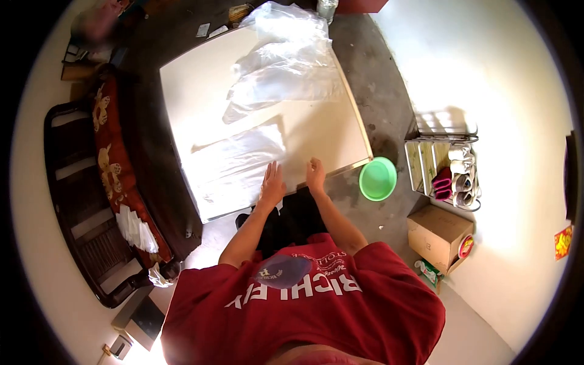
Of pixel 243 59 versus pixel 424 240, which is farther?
pixel 424 240

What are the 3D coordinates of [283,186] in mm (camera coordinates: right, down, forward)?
(-33, 27, 645)

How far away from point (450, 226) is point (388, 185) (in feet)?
2.936

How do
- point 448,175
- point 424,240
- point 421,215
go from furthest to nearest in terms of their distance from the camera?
point 421,215
point 424,240
point 448,175

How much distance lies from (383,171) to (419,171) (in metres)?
0.420

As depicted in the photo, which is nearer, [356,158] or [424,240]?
[356,158]

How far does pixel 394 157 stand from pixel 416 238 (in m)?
0.713

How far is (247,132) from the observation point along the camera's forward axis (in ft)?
2.333

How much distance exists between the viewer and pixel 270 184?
60.9 centimetres

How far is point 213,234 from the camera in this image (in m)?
1.369

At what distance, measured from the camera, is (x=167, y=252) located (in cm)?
98.1

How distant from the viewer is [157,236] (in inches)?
37.31

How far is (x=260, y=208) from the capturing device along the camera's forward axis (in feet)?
1.801

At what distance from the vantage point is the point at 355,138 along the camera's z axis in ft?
2.434

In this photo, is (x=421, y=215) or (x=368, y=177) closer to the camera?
(x=368, y=177)

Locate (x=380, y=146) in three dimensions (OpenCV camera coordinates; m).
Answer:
(0.705, -0.264, 1.362)

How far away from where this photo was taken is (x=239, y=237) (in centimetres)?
45.0

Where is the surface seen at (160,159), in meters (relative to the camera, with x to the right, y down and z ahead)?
(-0.991, -0.146, 1.139)

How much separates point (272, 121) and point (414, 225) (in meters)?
1.390

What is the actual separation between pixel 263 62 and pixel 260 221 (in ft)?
2.003

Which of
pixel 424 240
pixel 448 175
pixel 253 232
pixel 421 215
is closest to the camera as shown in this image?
pixel 253 232

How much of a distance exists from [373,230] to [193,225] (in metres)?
1.492

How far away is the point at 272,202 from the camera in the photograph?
22.73 inches
